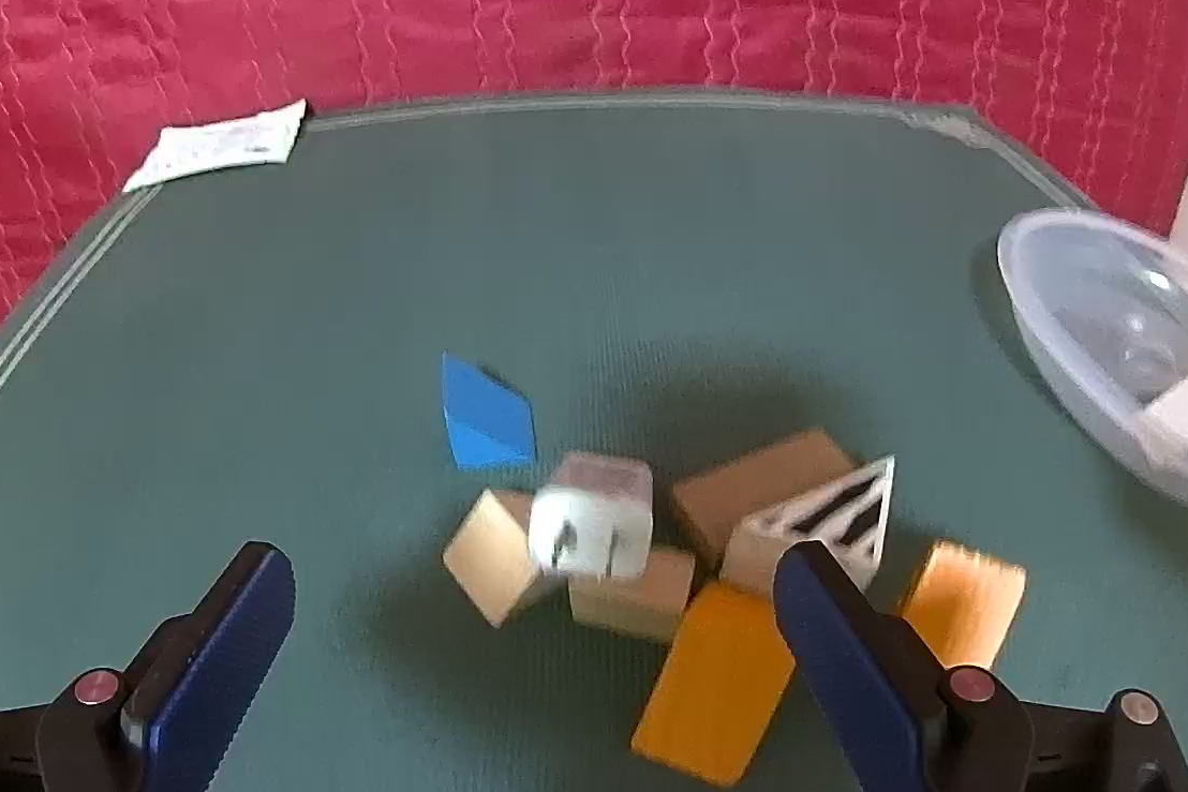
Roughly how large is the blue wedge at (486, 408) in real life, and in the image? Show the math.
Actual span ≈ 3.5 cm
Endpoints: (483, 369), (492, 470)
Apparent span = √((492 - 483)² + (470 - 369)²) = 101 px
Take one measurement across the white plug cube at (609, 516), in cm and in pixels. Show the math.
Actual span ≈ 3.0 cm
Endpoints: (530, 514), (653, 518)
Apparent span = √((653 - 530)² + (518 - 514)²) = 123 px
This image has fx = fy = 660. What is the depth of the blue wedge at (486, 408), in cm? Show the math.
Depth = focal length · actual span / apparent span = 660 · 3.5 / 101 = 22.9 cm
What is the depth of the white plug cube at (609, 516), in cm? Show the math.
Depth = focal length · actual span / apparent span = 660 · 3.0 / 123 = 16.1 cm
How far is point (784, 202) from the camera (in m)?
0.363
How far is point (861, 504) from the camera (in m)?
0.163
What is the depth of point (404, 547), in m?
0.197
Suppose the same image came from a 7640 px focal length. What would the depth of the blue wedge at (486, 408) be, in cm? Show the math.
Depth = focal length · actual span / apparent span = 7640 · 3.5 / 101 = 264.8 cm
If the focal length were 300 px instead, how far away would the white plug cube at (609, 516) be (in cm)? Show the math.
Depth = focal length · actual span / apparent span = 300 · 3.0 / 123 = 7.3 cm
